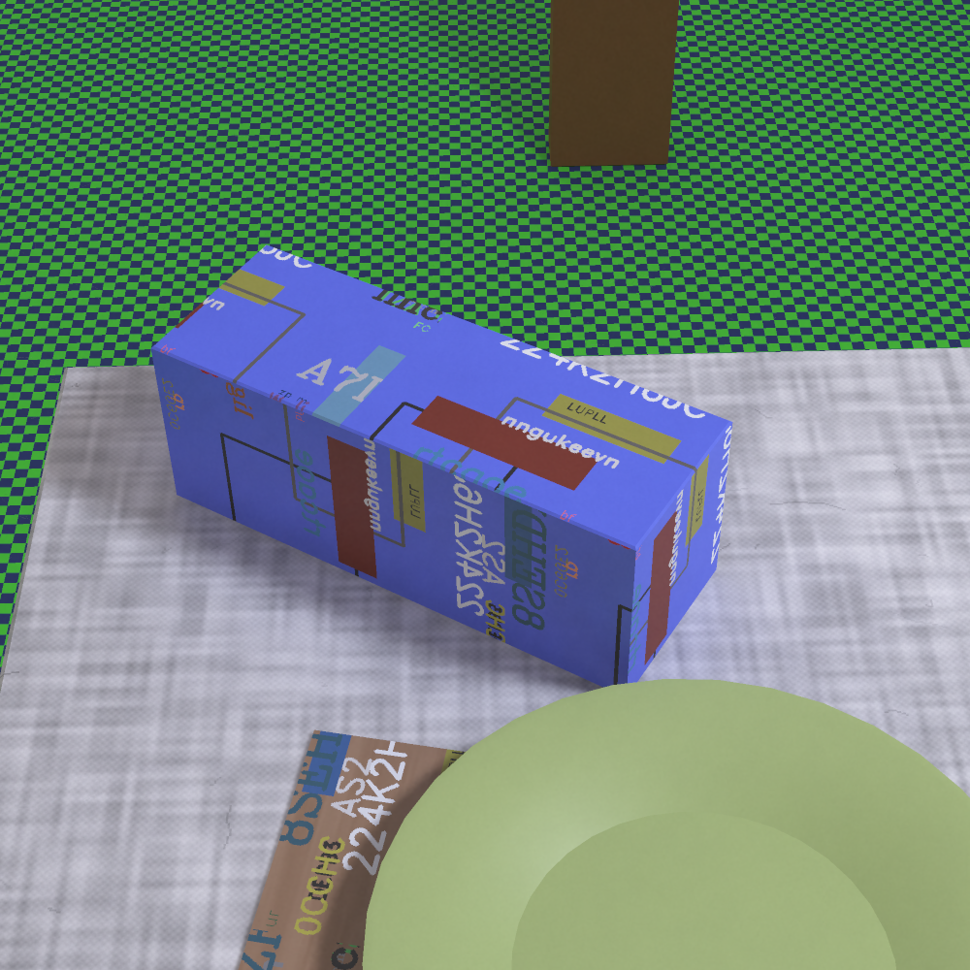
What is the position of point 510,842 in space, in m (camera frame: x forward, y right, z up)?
(0.571, 0.008, -0.109)

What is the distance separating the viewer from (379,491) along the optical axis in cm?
62.6

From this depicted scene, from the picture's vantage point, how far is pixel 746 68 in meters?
2.587

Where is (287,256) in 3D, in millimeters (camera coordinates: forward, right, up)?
(679, -71, 82)

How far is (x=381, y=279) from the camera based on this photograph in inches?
89.10

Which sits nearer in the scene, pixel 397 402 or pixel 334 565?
pixel 397 402

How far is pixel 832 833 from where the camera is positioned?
0.575 m

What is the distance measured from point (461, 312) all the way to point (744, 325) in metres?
0.332

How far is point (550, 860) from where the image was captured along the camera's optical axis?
0.572m

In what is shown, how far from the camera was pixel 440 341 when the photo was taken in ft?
2.114

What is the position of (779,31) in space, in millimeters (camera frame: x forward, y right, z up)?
(2655, 415, 640)

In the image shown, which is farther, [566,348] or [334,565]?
[566,348]

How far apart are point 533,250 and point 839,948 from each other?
5.910 feet

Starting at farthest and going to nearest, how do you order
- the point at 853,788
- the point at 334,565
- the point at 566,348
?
1. the point at 566,348
2. the point at 334,565
3. the point at 853,788

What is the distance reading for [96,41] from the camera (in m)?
2.655

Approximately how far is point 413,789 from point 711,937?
0.106 metres

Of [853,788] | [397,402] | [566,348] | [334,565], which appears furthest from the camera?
[566,348]

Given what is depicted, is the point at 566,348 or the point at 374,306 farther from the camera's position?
the point at 566,348

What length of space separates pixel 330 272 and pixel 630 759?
0.208m

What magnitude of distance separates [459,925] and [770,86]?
7.054 ft

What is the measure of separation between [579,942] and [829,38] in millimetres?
2269

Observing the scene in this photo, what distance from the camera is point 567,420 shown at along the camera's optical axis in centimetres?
61.5

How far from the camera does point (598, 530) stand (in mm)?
580
